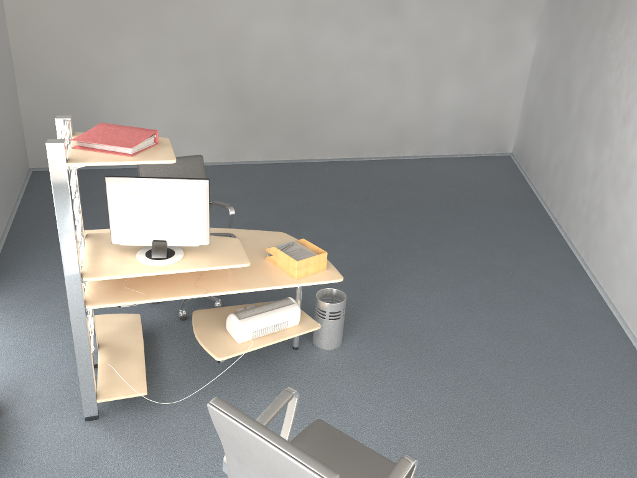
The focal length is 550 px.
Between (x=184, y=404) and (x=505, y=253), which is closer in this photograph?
(x=184, y=404)

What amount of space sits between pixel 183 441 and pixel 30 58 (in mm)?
5141

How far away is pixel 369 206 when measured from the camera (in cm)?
633

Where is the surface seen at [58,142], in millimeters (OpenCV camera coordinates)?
(-1136, -423, 2414)

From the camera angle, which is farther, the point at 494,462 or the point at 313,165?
the point at 313,165

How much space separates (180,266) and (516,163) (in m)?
6.81

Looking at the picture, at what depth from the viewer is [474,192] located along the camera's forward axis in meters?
7.05

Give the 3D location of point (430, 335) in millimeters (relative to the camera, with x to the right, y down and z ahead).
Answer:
(817, 703, 4035)

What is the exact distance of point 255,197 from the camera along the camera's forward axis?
6.36 meters

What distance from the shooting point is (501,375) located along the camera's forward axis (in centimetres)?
366

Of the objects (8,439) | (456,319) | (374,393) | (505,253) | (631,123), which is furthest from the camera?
(505,253)

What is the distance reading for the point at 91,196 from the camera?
6.04 meters

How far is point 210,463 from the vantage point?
2829mm

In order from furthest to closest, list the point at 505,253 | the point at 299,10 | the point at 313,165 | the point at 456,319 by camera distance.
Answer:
the point at 313,165 > the point at 299,10 > the point at 505,253 > the point at 456,319

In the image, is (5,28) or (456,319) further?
(5,28)

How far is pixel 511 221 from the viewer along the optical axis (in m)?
6.21

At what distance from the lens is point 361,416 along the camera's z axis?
3222 mm

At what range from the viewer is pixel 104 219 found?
217 inches

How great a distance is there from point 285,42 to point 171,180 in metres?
4.73

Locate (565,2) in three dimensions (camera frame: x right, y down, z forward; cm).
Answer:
(312, -299, 697)

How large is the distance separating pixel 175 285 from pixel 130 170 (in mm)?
4392

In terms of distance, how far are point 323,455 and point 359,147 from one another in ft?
20.3

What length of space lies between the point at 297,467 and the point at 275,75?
6262 millimetres
